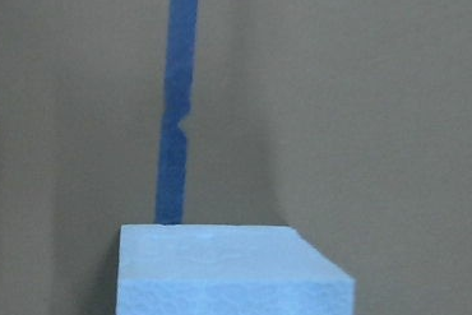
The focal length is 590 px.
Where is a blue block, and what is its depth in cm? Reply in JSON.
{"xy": [227, 305], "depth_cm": 15.0}
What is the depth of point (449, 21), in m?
0.216
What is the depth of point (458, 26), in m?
0.216
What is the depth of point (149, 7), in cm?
20.9
